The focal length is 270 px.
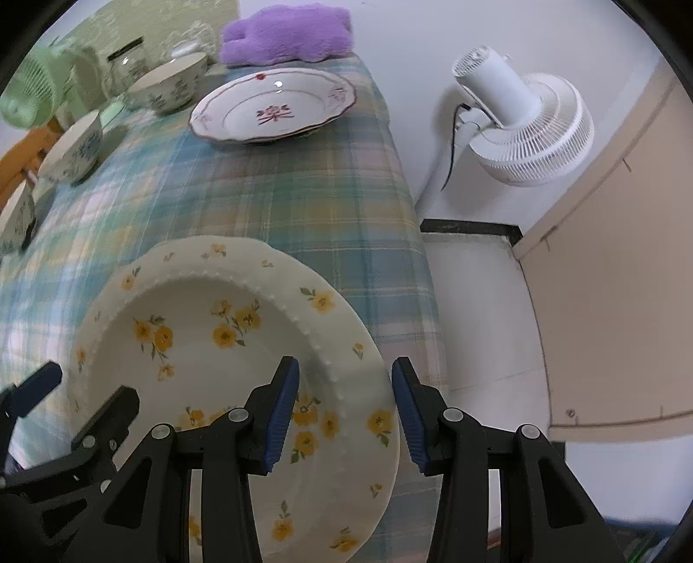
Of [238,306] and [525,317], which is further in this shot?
[525,317]

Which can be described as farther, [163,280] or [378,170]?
[378,170]

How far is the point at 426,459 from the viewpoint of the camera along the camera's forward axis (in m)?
0.065

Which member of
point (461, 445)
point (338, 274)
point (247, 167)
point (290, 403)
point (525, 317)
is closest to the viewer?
point (461, 445)

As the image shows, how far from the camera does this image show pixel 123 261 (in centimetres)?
17.4

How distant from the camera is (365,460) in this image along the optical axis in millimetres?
102

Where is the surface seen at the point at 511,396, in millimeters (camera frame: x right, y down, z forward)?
(661, 394, 853)

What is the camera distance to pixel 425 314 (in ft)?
0.565

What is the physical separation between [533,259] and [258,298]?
1205 mm

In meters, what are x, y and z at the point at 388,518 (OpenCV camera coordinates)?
(0.028, 0.139, 0.123)

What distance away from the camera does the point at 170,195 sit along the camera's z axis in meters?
0.200

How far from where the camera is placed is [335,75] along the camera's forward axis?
238 millimetres

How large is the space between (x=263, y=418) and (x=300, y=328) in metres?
0.053

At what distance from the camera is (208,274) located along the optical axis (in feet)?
0.427

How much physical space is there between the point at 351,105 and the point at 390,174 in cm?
8.3

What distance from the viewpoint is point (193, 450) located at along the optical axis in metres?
0.062

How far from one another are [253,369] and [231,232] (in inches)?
4.23
